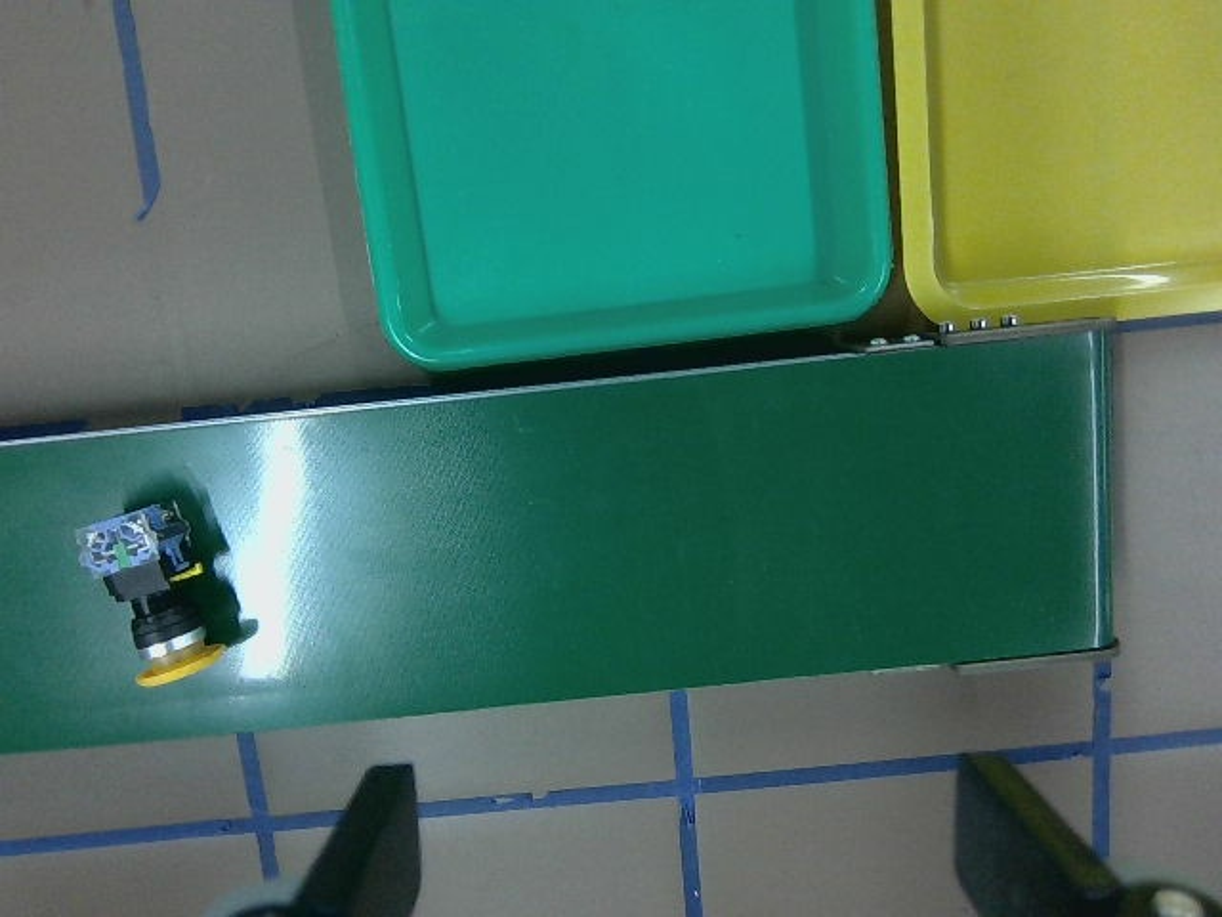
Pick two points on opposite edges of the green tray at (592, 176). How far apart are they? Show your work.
Real span ≈ 25.1 cm
Edge pixels: (360, 186), (882, 154)
Span in the image = √((882 − 360)² + (186 − 154)²) = 523 px
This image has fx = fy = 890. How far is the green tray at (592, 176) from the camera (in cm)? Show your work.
Depth = focal length × real span ÷ span in the image = 890 × 25.1 ÷ 523 = 42.7 cm
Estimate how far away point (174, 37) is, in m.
0.44
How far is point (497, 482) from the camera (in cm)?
40.9
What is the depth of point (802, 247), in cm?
45.5
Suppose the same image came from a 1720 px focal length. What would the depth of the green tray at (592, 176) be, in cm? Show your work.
Depth = focal length × real span ÷ span in the image = 1720 × 25.1 ÷ 523 = 82.5 cm
